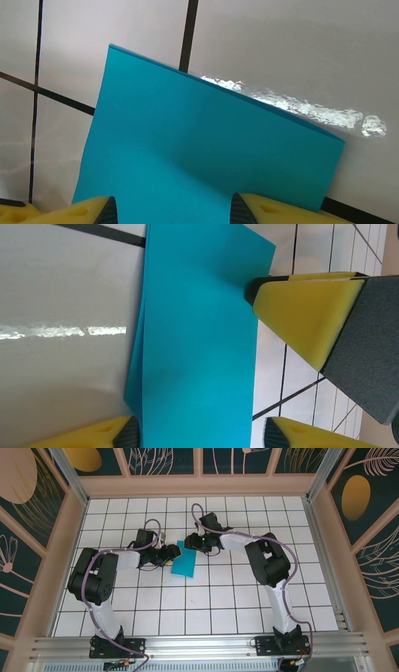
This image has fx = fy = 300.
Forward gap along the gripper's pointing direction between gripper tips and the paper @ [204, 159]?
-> 12 mm.
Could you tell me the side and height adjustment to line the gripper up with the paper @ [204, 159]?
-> Right 10 mm / up 11 mm.
